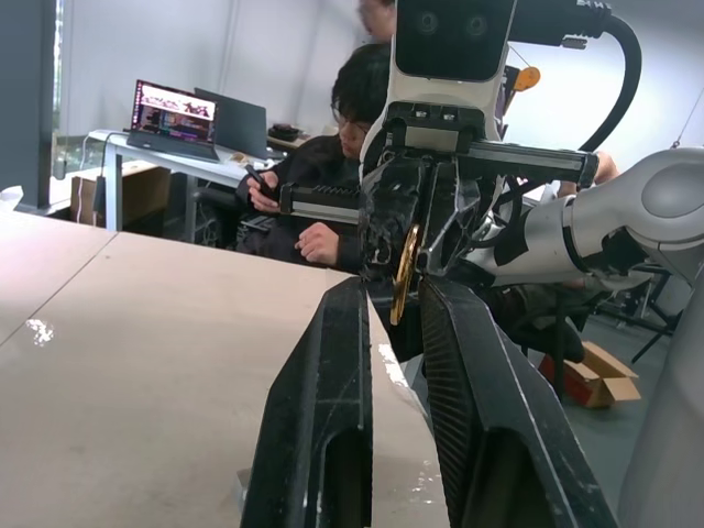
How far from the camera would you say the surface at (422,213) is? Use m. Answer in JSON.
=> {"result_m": 0.120}
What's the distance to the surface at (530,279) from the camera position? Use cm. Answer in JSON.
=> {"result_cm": 35.2}
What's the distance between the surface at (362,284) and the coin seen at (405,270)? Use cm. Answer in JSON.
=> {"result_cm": 1.7}
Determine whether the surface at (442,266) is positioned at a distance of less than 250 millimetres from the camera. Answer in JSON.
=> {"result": true}
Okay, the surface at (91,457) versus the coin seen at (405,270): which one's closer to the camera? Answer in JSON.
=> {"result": "coin seen at (405,270)"}
